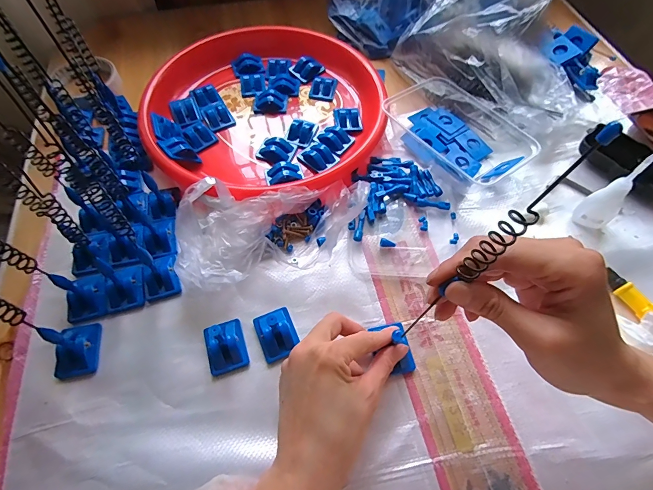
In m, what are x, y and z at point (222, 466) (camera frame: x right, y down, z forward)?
(-0.080, 0.171, 0.280)

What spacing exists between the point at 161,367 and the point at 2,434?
0.127m

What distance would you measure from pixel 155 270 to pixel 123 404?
0.388 ft

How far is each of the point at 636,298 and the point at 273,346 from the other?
0.344 meters

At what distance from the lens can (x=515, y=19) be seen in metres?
0.410

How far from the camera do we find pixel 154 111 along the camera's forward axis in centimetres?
45.3

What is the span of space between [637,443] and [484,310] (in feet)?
0.705

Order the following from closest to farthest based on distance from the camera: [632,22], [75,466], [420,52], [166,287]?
1. [75,466]
2. [166,287]
3. [420,52]
4. [632,22]

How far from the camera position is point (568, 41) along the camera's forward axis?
496 millimetres

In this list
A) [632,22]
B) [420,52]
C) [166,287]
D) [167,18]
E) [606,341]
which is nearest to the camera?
[606,341]

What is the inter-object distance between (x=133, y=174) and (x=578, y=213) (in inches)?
19.89

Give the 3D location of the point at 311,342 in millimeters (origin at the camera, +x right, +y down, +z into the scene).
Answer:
(-12, 76, 284)

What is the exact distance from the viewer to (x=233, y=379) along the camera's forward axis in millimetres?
318

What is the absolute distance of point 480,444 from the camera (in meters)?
0.291

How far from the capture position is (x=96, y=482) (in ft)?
0.896

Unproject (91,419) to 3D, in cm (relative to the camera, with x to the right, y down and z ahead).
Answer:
(-19.5, 14.4, 30.0)

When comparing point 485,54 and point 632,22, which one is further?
point 632,22

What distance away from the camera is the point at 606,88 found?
513mm

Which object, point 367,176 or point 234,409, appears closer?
point 234,409

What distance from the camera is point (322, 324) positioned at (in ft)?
0.979

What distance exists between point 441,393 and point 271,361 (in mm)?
150

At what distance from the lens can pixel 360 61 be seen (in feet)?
1.615

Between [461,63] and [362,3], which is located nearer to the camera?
[461,63]
